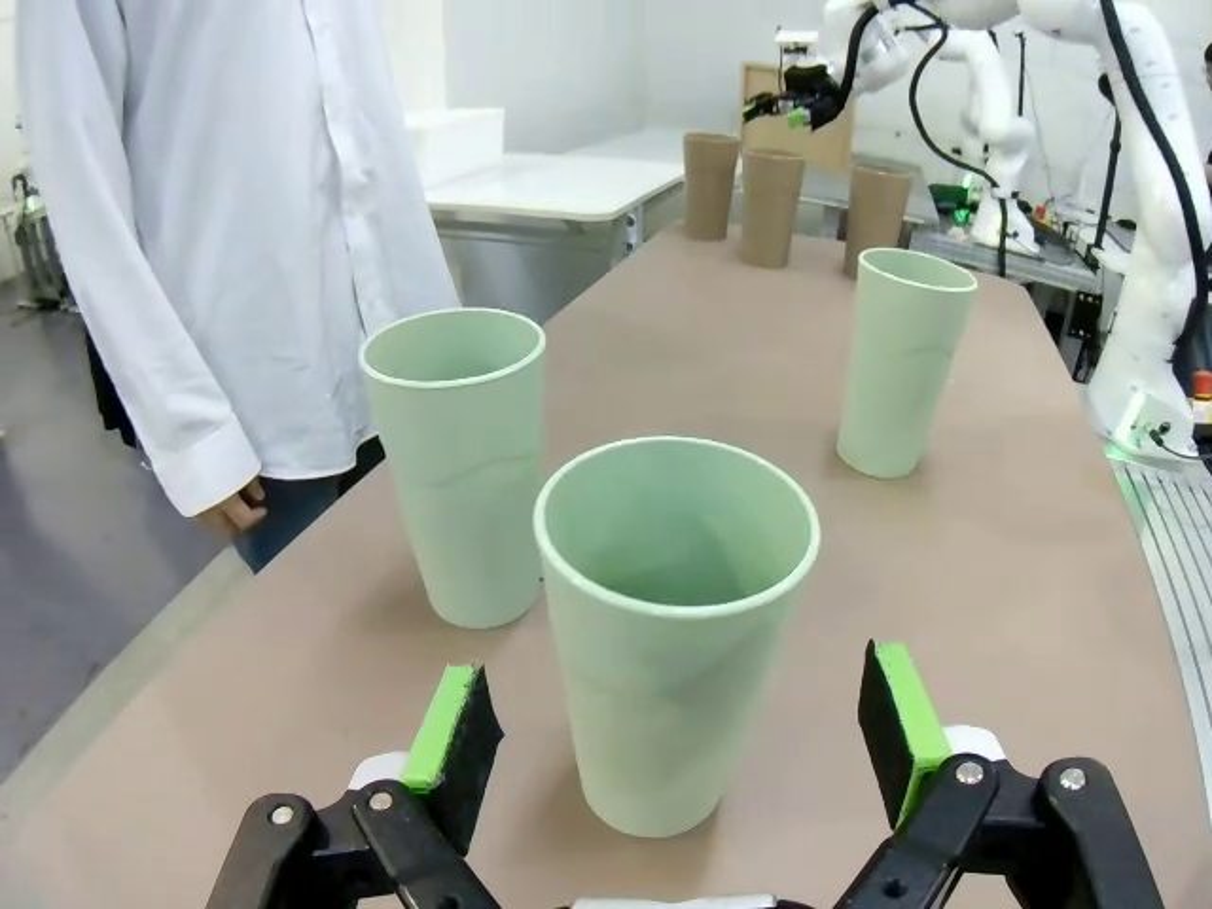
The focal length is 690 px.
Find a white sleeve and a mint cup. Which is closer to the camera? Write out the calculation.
White sleeve: pixel (196, 444), depth ~ 56.1 cm
Mint cup: pixel (678, 544), depth ~ 25.6 cm
Comparison: 25.6 < 56.1
Closer to the camera: mint cup
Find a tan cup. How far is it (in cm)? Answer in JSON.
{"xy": [771, 171], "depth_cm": 83.4}
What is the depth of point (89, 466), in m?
2.041
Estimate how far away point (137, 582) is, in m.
1.593
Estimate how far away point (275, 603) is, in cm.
38.4
